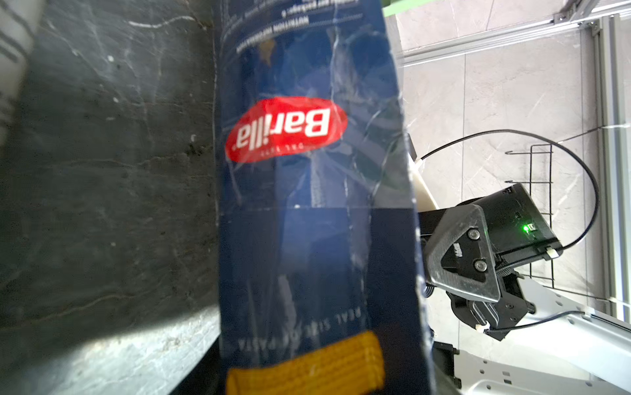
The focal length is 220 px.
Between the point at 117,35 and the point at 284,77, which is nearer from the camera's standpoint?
the point at 284,77

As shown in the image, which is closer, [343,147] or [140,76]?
[343,147]

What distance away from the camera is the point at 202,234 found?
0.121 m

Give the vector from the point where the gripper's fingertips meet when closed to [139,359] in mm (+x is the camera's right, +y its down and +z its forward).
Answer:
(-77, 20, 2)

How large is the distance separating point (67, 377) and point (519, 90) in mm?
928

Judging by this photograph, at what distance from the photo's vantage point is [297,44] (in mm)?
67

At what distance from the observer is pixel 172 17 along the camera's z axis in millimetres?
105

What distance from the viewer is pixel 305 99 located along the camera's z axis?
65mm

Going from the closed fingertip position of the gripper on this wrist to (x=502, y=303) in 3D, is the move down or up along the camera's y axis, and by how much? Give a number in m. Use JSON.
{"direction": "down", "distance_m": 0.067}

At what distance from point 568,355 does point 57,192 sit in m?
0.447

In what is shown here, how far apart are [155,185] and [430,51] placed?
2.907 feet

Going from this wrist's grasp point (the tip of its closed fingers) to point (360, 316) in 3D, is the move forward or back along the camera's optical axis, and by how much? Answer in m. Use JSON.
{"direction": "back", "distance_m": 0.039}

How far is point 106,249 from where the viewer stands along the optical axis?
86 mm

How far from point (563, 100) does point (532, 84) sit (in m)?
0.080

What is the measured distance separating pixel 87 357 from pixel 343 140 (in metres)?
0.119

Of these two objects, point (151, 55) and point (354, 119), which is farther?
point (151, 55)

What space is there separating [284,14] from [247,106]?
0.030 meters

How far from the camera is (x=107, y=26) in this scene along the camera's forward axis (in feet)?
0.279

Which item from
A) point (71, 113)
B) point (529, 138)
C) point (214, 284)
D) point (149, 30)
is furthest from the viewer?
point (529, 138)

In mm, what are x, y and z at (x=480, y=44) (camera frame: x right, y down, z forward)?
(506, -412, 670)

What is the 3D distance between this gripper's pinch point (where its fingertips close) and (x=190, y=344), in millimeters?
74

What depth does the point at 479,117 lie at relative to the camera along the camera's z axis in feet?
2.201

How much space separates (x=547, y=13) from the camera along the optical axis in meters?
0.593

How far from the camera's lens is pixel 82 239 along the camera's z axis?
3.17 inches

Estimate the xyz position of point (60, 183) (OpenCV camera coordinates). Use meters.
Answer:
(-0.087, -0.002, 0.076)

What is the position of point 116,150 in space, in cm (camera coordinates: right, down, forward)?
(-8.0, -1.4, 8.8)

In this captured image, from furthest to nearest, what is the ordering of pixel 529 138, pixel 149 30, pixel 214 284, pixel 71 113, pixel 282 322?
1. pixel 529 138
2. pixel 214 284
3. pixel 149 30
4. pixel 71 113
5. pixel 282 322
